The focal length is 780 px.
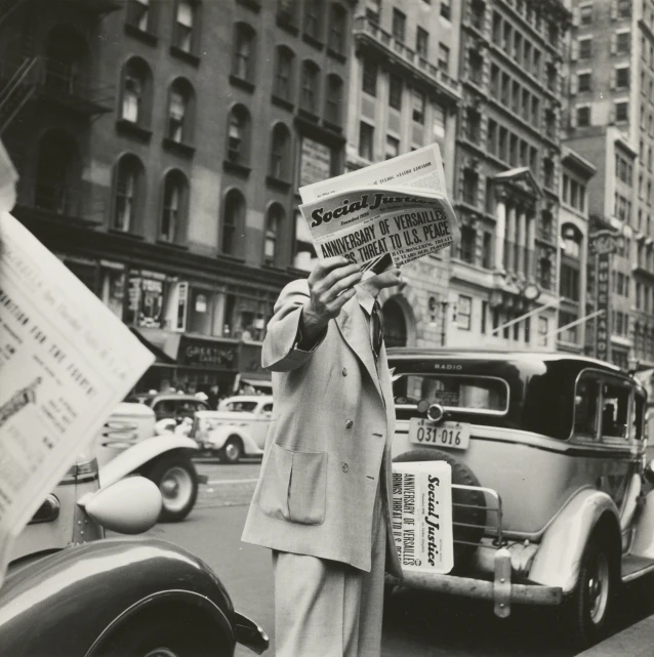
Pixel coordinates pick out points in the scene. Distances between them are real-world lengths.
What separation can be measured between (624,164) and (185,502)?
1086 inches

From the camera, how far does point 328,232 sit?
2113 millimetres

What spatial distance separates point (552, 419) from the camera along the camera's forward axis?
191 inches

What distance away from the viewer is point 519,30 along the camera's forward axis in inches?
1088

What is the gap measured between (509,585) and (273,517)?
234cm

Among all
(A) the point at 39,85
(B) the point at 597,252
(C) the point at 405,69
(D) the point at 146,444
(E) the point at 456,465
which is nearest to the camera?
(E) the point at 456,465

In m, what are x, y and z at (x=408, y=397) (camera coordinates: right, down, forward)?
(0.58, 0.49, 5.55)

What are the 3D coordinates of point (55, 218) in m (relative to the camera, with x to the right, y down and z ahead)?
(-6.20, -2.51, 17.89)

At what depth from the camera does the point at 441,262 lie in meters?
31.6

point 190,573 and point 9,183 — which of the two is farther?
point 190,573

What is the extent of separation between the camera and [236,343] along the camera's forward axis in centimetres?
2445

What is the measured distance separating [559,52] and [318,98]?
28.4 feet

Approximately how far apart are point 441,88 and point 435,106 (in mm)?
772

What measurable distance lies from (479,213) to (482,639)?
30417 millimetres

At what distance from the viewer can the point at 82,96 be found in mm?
18344

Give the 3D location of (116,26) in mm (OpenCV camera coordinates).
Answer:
(-5322, -7640, 19766)

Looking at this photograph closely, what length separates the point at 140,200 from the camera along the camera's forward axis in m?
21.0

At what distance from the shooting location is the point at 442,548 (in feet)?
11.7

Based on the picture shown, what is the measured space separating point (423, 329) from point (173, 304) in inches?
462

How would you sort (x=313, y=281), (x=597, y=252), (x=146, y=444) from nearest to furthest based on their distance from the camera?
(x=313, y=281), (x=146, y=444), (x=597, y=252)

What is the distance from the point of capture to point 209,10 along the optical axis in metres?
23.1

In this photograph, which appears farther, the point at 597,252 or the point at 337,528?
the point at 597,252

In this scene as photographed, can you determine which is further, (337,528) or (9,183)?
(337,528)
